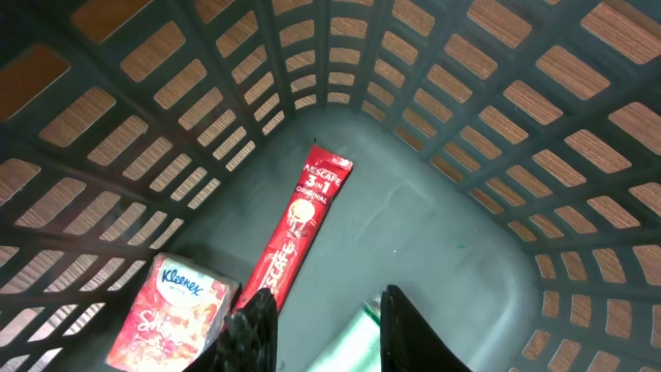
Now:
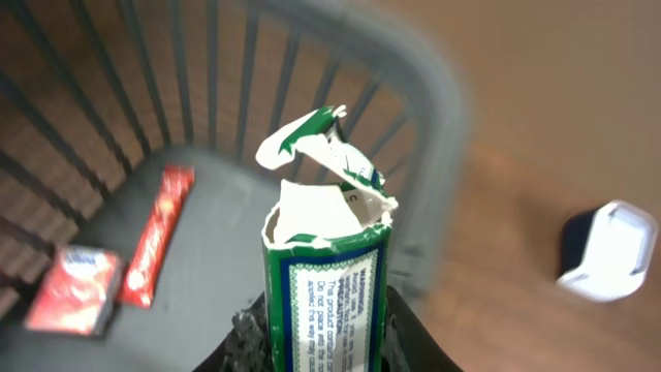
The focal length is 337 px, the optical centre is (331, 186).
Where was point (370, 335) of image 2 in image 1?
on the gripper
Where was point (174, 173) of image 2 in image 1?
[322, 158]
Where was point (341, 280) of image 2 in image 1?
moved
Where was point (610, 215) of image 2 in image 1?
out of view
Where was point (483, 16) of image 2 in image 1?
out of view
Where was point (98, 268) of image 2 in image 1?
[200, 300]
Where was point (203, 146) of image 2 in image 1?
[373, 119]
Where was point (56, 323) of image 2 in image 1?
[139, 369]
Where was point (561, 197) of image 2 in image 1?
out of view
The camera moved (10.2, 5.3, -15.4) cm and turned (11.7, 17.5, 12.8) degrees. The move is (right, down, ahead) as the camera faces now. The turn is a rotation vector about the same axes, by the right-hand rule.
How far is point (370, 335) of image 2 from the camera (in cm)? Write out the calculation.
Same point in image 1: it moves with the camera, so can't triangulate
Depth by eye: about 7.2 cm
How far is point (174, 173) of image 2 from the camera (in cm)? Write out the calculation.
Same point in image 1: (322, 158)
Lens distortion: small
Without the rotation = (322, 158) rotated by (-11.7, -17.5, -12.8) degrees = (216, 242)
Shift in y = 242 - 173 = 69 px
Pixels from centre = 242 - 186 = 56 px
Depth = (focal length * move down - pixels from centre * move ahead) / shift = (337 * 5.3 - 56 * (-15.4)) / 69 = (1786.1 - (-862.4)) / 69 = 2648.5 / 69 = 38.4 cm
